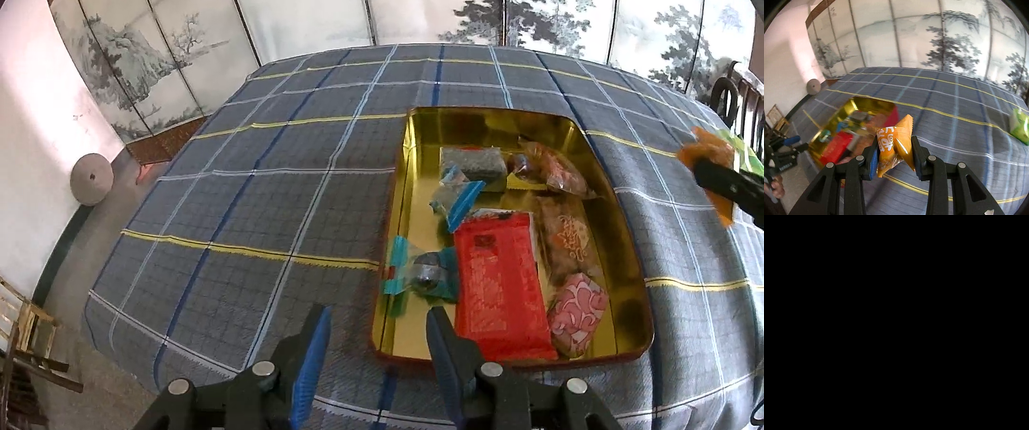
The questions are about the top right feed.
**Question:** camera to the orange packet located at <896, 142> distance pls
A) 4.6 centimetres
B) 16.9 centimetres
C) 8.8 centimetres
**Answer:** C

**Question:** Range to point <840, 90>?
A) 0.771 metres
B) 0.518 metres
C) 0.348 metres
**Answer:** B

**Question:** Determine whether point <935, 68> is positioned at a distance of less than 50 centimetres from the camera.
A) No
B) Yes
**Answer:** A

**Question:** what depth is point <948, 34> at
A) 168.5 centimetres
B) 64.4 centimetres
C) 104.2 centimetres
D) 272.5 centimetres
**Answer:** B

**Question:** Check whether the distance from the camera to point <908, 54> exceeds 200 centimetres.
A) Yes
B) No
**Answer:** B

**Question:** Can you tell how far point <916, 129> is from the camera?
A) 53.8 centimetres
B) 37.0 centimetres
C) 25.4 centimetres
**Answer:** C

